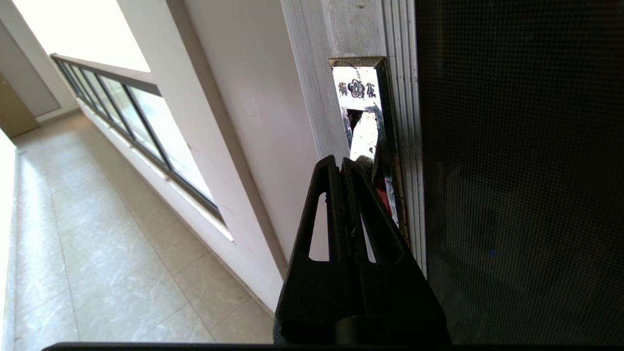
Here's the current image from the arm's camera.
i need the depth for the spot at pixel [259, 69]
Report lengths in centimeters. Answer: ~55.8 cm
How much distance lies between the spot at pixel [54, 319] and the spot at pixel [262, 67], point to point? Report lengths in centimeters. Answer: ~235.6 cm
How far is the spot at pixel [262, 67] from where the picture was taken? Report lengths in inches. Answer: ~21.5 in
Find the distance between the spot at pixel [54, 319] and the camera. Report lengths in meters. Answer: ~1.962 m
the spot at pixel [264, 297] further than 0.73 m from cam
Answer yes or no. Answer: Yes
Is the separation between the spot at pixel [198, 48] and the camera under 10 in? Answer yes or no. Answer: No
